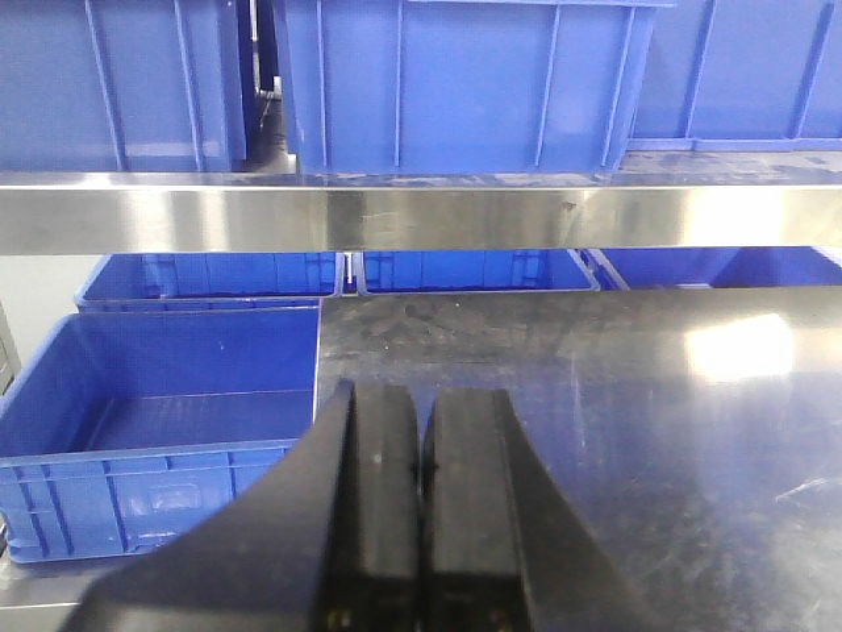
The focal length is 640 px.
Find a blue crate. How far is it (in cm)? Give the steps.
Location: (411, 86)
Opposite edges: (292, 86), (640, 86)
Apparent size = 640 - 292 = 348 px
Real size ~ 31.4 cm
Depth = focal length * real size / apparent size = 640 * 31.4 / 348 = 57.7 cm
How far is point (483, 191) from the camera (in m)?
0.555
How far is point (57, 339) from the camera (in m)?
1.008
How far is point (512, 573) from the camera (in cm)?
7.1
